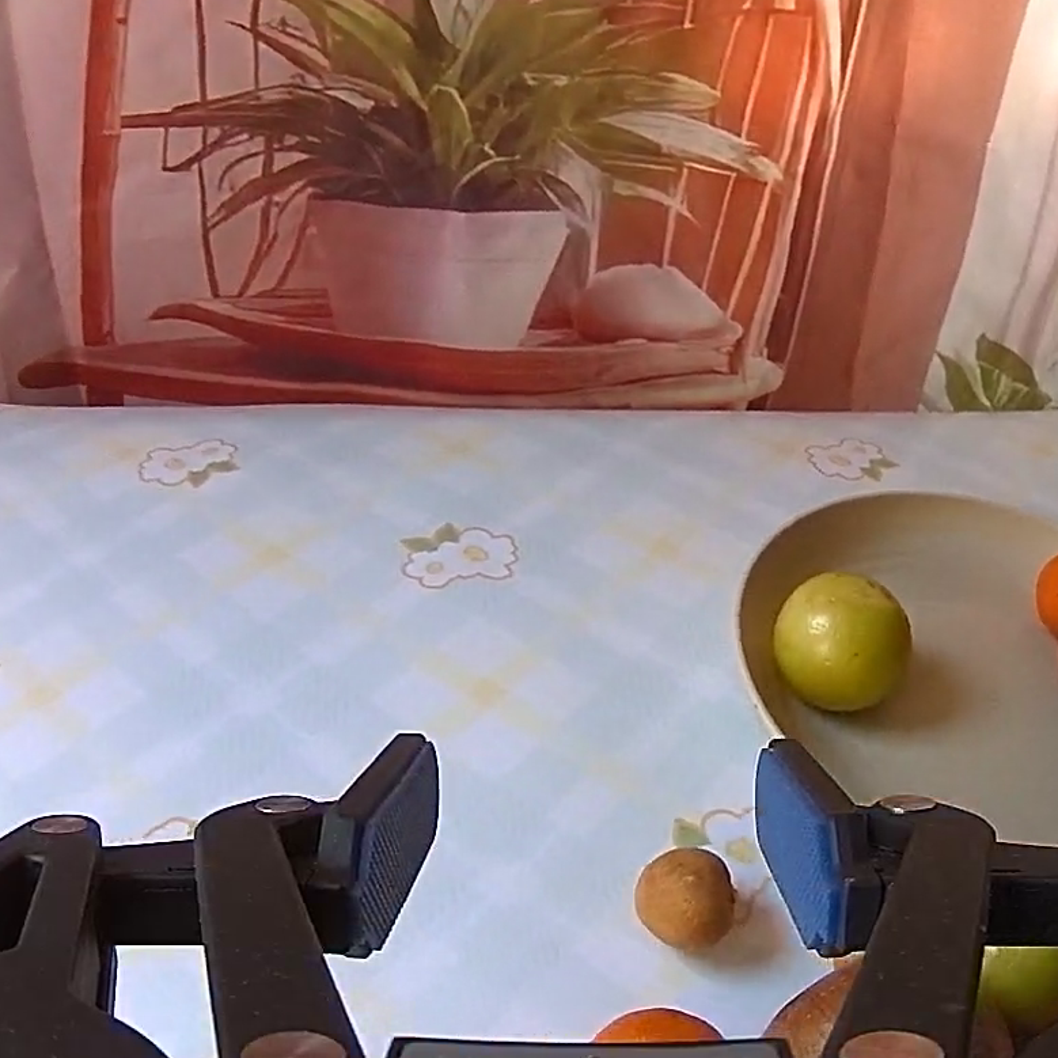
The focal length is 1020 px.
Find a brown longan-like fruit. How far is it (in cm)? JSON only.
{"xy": [682, 895], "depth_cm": 25.0}
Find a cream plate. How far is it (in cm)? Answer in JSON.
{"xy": [985, 730], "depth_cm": 33.2}
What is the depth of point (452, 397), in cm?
58.7
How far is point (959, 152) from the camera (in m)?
0.556
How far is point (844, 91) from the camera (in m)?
0.518
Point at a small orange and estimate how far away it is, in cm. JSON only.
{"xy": [652, 1017], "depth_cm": 22.1}
